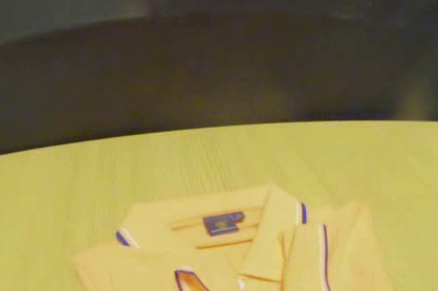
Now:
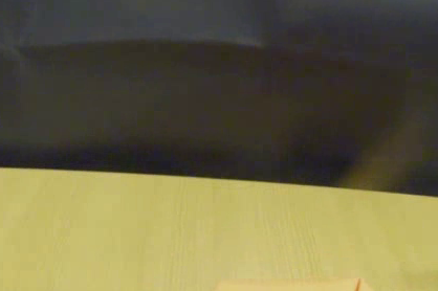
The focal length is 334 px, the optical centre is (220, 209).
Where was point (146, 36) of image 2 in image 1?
[52, 24]
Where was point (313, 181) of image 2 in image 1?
[227, 127]
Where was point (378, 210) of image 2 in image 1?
[296, 143]
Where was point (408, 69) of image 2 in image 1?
[284, 8]
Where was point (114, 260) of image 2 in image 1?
[47, 212]
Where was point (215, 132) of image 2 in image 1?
[124, 94]
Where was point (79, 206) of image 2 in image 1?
[17, 179]
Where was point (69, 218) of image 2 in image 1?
[9, 189]
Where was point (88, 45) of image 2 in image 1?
[8, 40]
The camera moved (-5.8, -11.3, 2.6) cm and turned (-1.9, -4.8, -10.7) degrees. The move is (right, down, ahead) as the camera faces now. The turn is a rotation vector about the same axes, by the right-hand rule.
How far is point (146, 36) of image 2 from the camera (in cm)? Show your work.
Same point in image 1: (52, 24)
Lens distortion: too large to triangulate
Depth: about 34.3 cm
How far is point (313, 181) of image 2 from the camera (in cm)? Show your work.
Same point in image 1: (227, 127)
Lens distortion: too large to triangulate
Depth: about 49.8 cm
